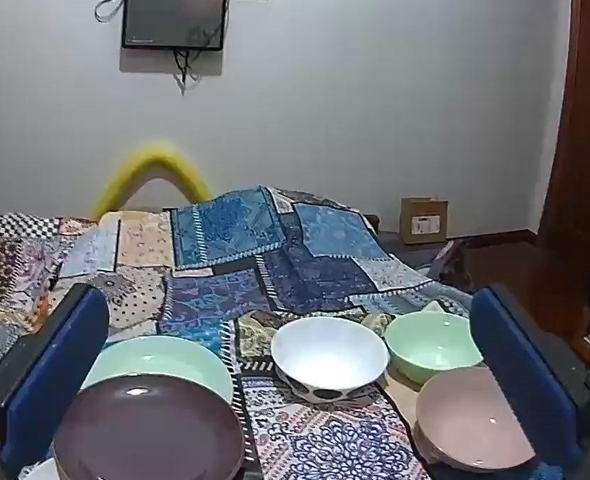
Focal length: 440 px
**Find the patchwork bed and give the pixel. Don't guess: give "missing" if it isn't shown.**
[346, 478]

**How far off is the surface at [114, 61] from the surface at [555, 16], in cm?**
235 centimetres.

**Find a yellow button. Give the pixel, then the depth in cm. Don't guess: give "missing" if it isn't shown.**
missing

**Need the closer of the brown plate seen at [149, 439] and the surface at [363, 34] to the camera. Don't guess: give "missing" if it isn't shown.**
The brown plate seen at [149, 439].

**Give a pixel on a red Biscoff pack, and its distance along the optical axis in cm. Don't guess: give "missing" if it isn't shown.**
missing

